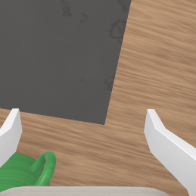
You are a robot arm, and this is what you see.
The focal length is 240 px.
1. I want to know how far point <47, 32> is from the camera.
0.254 m.
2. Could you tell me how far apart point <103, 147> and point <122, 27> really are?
They're about 0.144 m apart.
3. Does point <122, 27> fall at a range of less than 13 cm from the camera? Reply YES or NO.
NO
